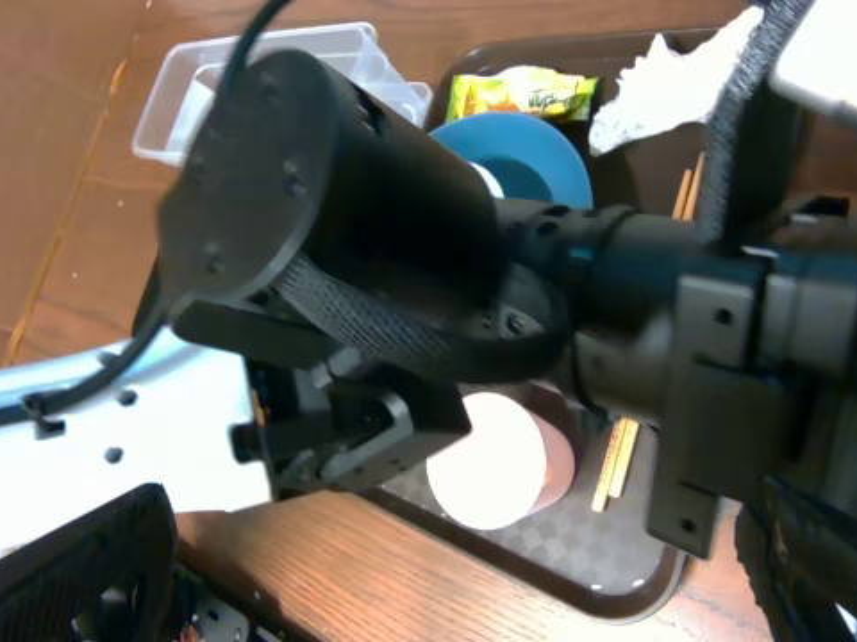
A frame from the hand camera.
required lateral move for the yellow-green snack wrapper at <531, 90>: Right
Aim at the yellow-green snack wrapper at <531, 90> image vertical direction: Up
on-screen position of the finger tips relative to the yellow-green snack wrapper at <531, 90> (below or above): Below
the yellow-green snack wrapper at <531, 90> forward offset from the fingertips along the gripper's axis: 438 mm
